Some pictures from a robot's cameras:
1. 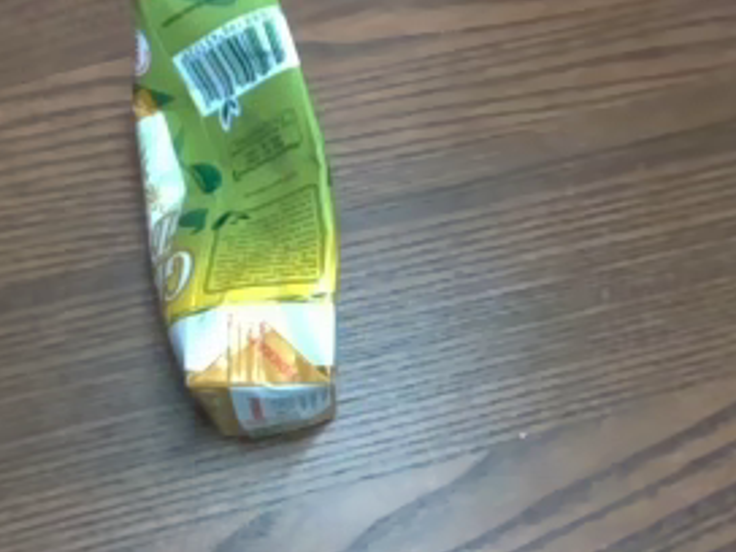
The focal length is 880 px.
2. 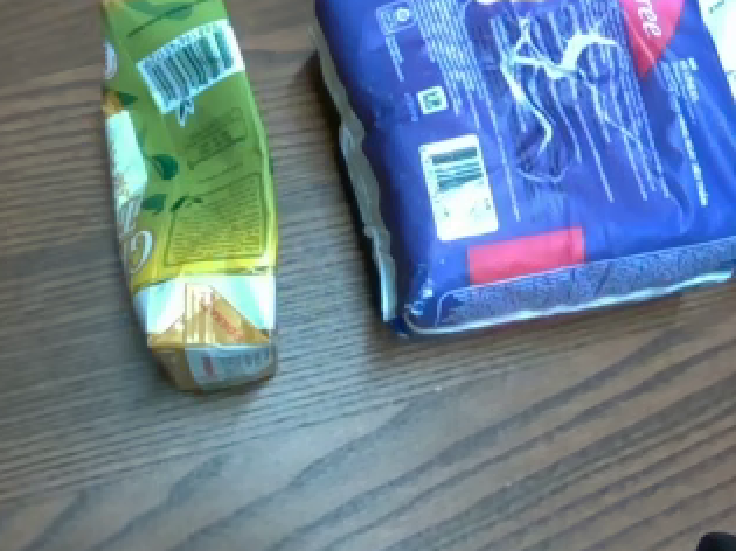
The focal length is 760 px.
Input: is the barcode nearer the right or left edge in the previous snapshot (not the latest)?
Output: left
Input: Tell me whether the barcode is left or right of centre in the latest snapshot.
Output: left
